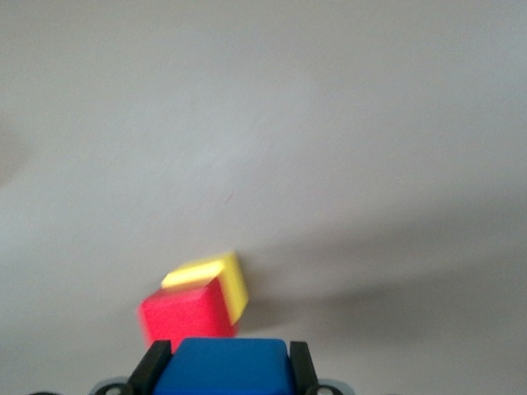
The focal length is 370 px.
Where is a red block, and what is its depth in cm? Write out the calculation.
Position in the image: (188, 314)
Opposite edges: (141, 326), (225, 306)
Size in the image = √((225 - 141)² + (326 - 306)²) = 86 px
True size ≈ 6.0 cm
Distance = focal length · true size / size in the image = 370 · 6.0 / 86 = 25.8 cm
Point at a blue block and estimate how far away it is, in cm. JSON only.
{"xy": [223, 389], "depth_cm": 12.2}
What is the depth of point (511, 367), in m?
0.312
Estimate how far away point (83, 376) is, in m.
0.364
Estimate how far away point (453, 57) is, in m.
0.290
